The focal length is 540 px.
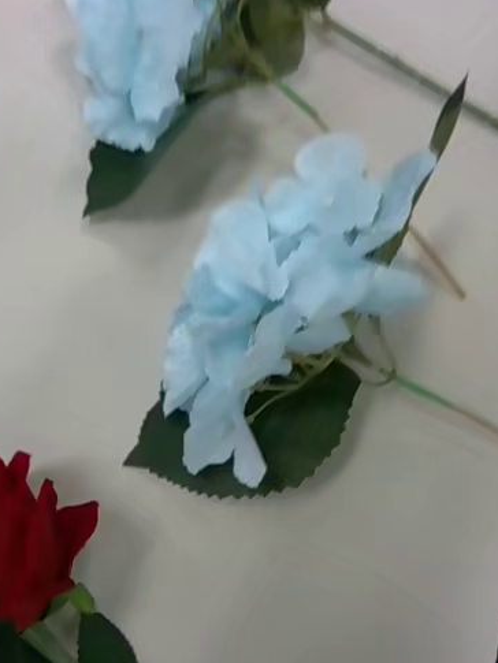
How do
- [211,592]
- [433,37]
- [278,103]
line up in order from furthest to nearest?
[433,37] → [278,103] → [211,592]

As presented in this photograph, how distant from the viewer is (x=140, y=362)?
270mm

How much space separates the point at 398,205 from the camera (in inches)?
8.43

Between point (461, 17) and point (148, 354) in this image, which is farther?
point (461, 17)

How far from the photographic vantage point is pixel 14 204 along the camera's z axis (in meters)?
0.286

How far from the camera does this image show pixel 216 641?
0.753 ft

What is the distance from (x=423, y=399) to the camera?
303 mm

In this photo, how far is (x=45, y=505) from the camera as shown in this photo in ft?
0.604

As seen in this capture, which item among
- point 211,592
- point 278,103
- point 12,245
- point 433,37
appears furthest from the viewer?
point 433,37

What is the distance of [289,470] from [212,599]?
0.069m

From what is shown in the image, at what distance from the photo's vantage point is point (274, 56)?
1.225 ft

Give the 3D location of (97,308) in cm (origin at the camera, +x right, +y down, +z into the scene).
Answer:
(-7.6, -1.1, 27.5)

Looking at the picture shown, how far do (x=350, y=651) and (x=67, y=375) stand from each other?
18.8 cm

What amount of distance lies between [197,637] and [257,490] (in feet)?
0.231

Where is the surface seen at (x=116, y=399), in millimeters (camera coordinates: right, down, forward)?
(-64, 33, 260)

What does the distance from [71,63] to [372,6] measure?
0.241 m

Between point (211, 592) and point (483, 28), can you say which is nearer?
point (211, 592)

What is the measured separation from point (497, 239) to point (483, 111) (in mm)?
115

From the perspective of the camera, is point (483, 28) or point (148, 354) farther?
point (483, 28)

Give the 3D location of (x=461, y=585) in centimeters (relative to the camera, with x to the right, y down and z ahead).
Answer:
(11.1, 13.3, 26.7)

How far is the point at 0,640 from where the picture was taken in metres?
0.093

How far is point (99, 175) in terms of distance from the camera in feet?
0.992

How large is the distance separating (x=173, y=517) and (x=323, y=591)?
0.266 ft
